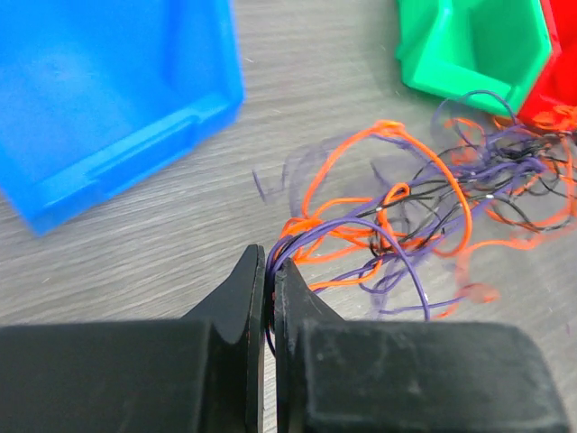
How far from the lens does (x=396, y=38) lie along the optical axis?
16.74 inches

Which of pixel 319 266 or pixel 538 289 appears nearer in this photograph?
pixel 319 266

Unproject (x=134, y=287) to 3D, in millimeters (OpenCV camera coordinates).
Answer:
(-100, 46, 249)

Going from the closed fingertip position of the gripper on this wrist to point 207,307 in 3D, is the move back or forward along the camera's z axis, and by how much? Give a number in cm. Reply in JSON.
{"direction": "back", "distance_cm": 5.9}

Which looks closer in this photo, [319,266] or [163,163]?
[163,163]

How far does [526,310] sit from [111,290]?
0.342m

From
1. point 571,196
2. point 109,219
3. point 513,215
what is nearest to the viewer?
point 109,219

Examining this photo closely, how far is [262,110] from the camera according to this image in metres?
0.332

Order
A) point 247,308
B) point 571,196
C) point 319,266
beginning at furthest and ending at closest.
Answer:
point 571,196 → point 319,266 → point 247,308

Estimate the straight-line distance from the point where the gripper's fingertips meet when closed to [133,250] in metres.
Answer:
0.145

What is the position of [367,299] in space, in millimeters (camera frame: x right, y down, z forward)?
(60, 63, 299)

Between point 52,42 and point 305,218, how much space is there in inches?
9.22

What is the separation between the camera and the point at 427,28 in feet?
1.173

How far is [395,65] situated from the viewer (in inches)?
16.10

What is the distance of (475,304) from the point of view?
0.332m

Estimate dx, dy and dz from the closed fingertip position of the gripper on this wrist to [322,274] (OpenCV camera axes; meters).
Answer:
(0.032, 0.025, 0.145)

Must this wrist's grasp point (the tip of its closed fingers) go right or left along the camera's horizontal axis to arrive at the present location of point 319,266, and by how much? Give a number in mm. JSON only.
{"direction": "right", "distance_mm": 30}

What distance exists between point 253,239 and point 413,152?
0.183 m

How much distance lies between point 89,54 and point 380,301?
0.294m

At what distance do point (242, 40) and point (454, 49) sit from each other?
25.2 cm

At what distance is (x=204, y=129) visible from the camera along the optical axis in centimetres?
26.1

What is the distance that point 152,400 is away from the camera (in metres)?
0.031

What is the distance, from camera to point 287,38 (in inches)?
14.67

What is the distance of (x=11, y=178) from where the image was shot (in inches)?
7.08

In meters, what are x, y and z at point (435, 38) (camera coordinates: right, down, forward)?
(0.131, -0.158, 0.347)

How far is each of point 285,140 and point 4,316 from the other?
23.1 cm

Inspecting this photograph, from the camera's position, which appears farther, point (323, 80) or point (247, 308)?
point (323, 80)
